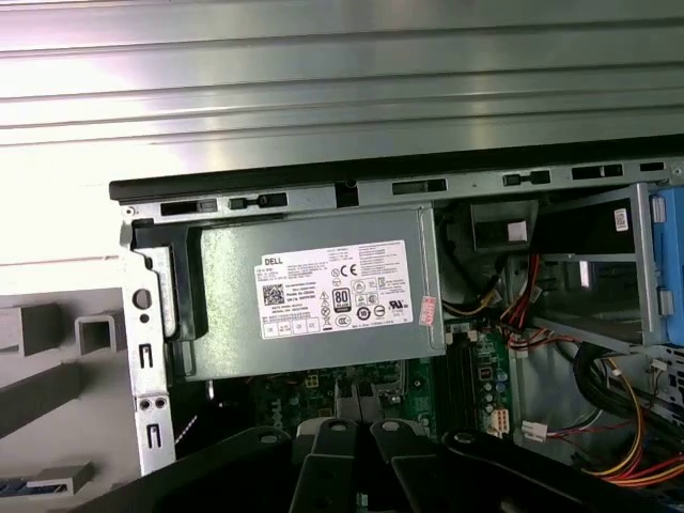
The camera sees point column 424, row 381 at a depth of 361 millimetres.
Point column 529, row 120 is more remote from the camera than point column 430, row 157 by 175 millimetres.
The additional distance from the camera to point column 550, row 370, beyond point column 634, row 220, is 163 millimetres.
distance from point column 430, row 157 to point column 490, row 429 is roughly 259 millimetres
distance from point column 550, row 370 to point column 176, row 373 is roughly 326 millimetres
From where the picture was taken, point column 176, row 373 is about 212 millimetres away.
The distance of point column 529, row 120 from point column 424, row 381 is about 253 millimetres.
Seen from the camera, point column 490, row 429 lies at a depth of 359 millimetres.
